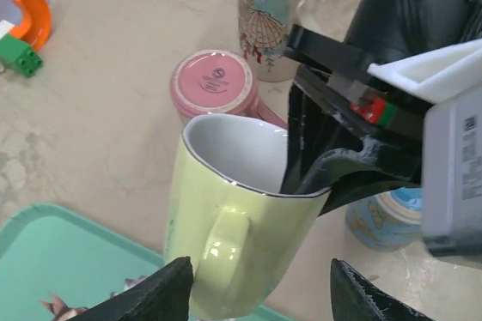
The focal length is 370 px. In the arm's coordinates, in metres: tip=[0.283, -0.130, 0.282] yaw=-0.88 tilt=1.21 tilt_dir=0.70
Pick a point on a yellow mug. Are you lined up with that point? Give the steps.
Yellow mug: pixel (238, 227)
Going straight down, the gripper lands at: (267, 293)
Gap right in the picture ≈ -0.012 m
Gap up in the picture ≈ 0.022 m
Picture right, in the arm's axes = (cos(yaw), sin(yaw)) = (cos(-0.88), sin(-0.88)) = (0.637, -0.771)
Picture up, in the arm's axes = (-sin(yaw), cos(yaw)) = (0.771, 0.637)
Move = gap right × picture right + gap up × picture up = -0.012 × (0.637, -0.771) + 0.022 × (0.771, 0.637) = (0.009, 0.023) m
New position = tip + move = (0.283, -0.130) + (0.009, 0.023) = (0.292, -0.107) m
Distance to move = √(0.009² + 0.023²) = 0.025 m
Lined up (within 0.02 m)? 0.025 ≥ 0.02, so no
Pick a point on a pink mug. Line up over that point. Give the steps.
Pink mug: pixel (212, 85)
Going straight down, the gripper lands at: (267, 293)
Gap right in the picture ≈ -0.060 m
Gap up in the picture ≈ 0.213 m
Picture right, in the arm's axes = (cos(yaw), sin(yaw)) = (cos(-0.88), sin(-0.88)) = (0.637, -0.771)
Picture up, in the arm's axes = (-sin(yaw), cos(yaw)) = (0.771, 0.637)
Move = gap right × picture right + gap up × picture up = -0.060 × (0.637, -0.771) + 0.213 × (0.771, 0.637) = (0.126, 0.182) m
New position = tip + move = (0.283, -0.130) + (0.126, 0.182) = (0.409, 0.052) m
Distance to move = √(0.126² + 0.182²) = 0.221 m
Lined up to begin with (within 0.02 m)? 0.221 ≥ 0.02, so no
